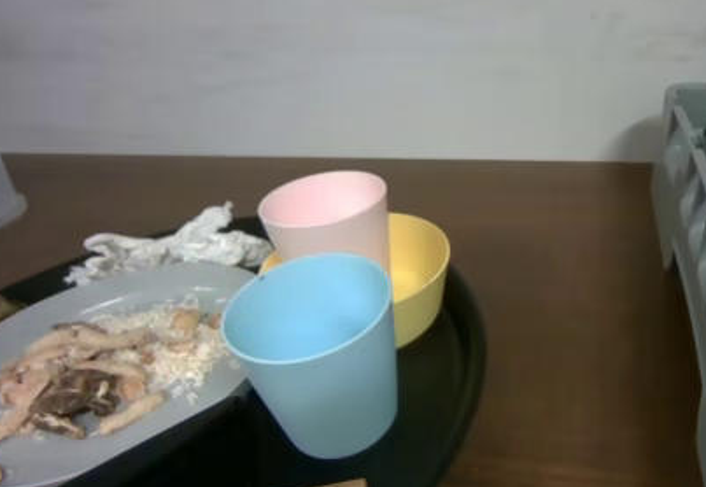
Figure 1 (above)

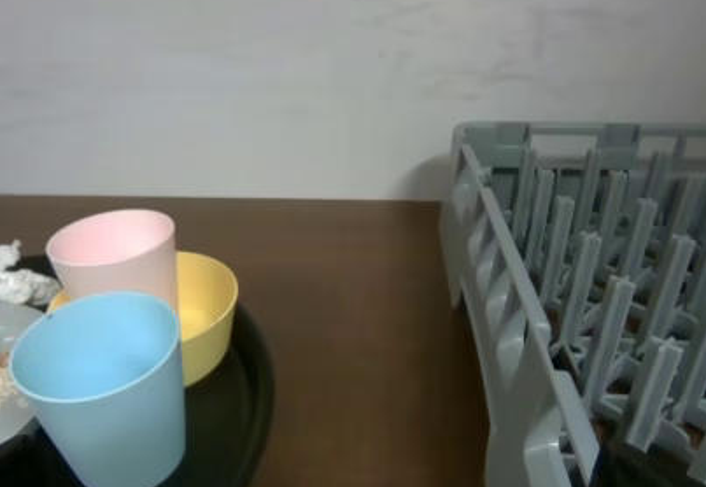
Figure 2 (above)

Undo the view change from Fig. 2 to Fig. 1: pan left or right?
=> Right.
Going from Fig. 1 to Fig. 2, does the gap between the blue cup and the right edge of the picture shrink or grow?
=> Grow.
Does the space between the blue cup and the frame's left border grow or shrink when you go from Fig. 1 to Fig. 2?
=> Shrink.
